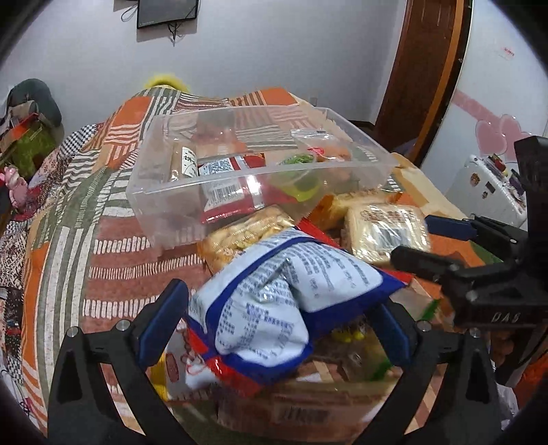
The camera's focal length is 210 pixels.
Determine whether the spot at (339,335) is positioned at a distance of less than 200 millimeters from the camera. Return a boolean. True
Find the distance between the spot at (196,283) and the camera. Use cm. 15.4 centimeters.
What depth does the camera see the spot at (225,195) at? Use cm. 15.3 centimeters.
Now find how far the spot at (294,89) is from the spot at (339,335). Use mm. 1859 millimeters.
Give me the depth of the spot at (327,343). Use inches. 4.4 inches.
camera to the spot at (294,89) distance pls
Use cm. 153.1 centimeters.
